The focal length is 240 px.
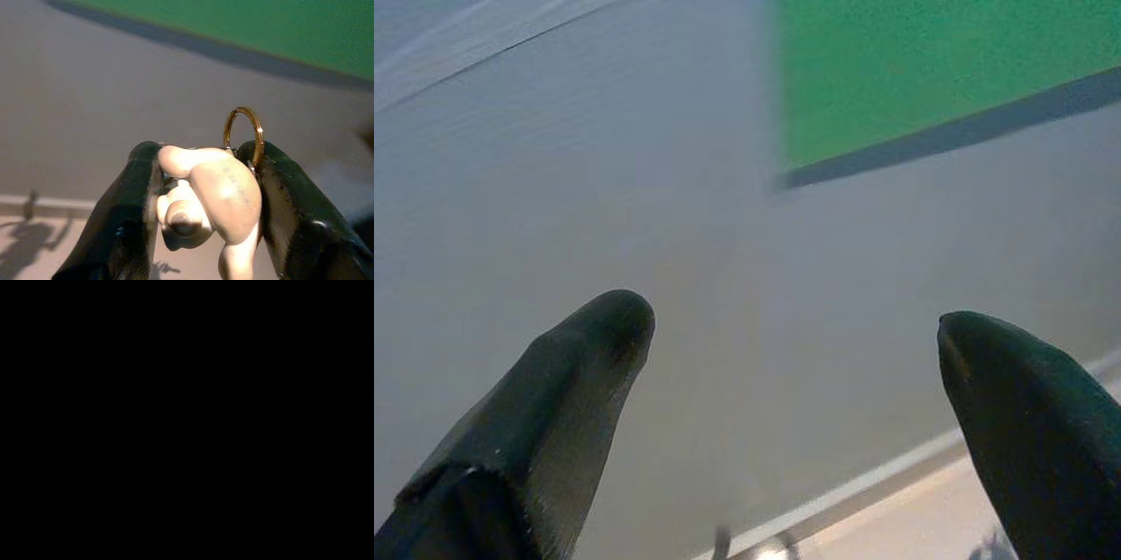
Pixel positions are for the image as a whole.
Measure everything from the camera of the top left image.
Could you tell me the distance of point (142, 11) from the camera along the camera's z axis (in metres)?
0.27

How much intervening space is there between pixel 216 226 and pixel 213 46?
0.28m

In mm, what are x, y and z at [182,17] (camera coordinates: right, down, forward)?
(-6, -142, 279)

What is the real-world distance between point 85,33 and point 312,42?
11.44 inches

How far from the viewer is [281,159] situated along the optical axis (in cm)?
7.4

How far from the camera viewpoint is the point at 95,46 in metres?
0.31

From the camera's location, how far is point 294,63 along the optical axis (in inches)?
13.01

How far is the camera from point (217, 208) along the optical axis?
0.221ft

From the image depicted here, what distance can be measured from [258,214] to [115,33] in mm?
297

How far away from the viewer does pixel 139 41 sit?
0.31 meters

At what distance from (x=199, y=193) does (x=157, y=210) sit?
0.57 inches

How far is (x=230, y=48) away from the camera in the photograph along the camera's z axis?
12.34 inches

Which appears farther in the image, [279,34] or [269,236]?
[279,34]

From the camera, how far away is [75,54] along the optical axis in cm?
32.1

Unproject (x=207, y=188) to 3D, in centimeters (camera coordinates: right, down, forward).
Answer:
(0.6, 1.5, 7.0)

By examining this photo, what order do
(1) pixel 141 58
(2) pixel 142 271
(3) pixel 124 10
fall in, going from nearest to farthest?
1. (2) pixel 142 271
2. (3) pixel 124 10
3. (1) pixel 141 58

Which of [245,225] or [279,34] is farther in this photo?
[279,34]

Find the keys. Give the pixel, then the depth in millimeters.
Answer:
(210, 204), 69 millimeters
